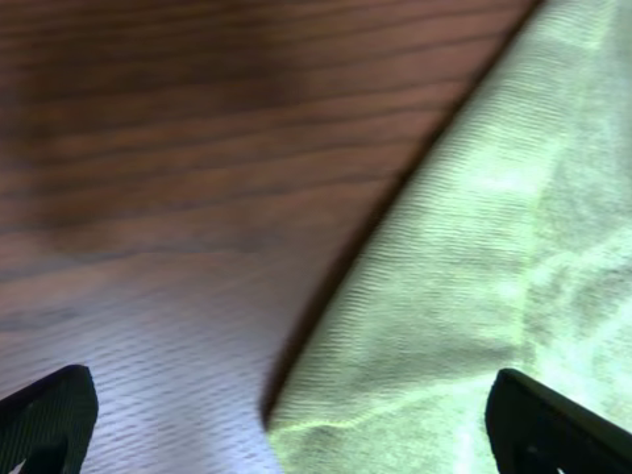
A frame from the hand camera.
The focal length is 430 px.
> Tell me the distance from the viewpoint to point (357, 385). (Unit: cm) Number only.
20.4
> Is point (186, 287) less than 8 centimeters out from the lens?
No.
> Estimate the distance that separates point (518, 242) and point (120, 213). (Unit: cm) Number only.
19.1
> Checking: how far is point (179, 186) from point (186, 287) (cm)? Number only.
4.1
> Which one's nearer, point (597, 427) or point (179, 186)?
point (597, 427)
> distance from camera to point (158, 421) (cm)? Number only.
17.3
